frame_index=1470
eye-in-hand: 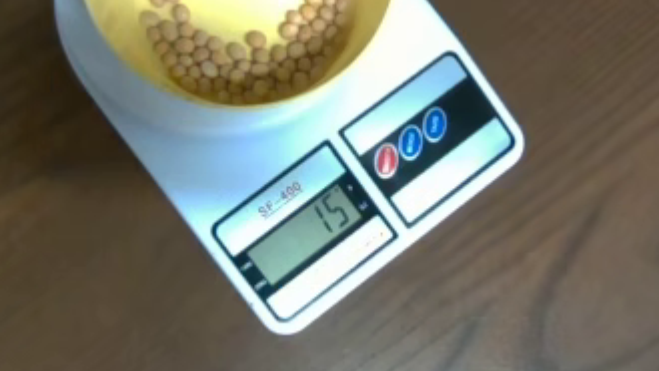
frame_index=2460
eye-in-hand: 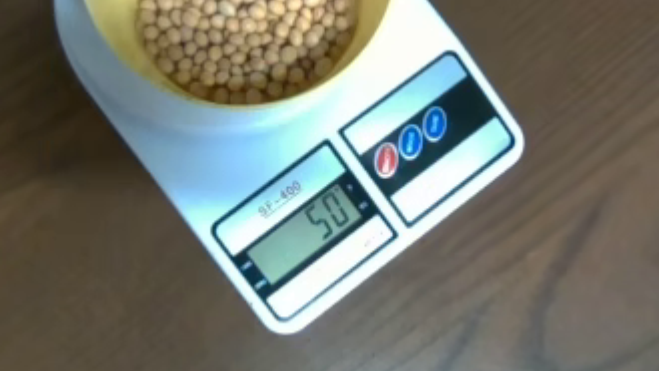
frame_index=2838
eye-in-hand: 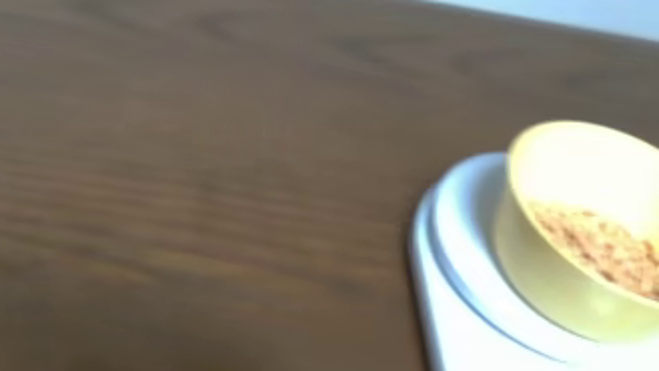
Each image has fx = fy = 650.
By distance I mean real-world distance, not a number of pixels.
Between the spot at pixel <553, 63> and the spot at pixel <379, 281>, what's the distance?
34.1 cm
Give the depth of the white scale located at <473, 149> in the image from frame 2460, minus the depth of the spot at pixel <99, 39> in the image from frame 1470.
6.8 cm
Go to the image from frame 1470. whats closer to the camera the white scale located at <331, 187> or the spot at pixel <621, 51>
The white scale located at <331, 187>
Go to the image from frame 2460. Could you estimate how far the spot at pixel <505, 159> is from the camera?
31.3 cm
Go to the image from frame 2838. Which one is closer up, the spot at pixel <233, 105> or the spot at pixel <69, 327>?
The spot at pixel <69, 327>
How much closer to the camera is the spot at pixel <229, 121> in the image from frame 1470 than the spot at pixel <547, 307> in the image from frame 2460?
6.3 cm
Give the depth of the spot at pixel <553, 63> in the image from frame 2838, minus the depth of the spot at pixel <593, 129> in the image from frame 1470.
25.4 cm
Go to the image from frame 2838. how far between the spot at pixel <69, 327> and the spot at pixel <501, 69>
41.1 cm
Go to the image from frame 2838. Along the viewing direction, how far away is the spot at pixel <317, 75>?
47.7 cm
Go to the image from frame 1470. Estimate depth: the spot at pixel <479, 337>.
31.2 cm
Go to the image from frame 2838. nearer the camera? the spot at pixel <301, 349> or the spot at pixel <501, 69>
The spot at pixel <301, 349>
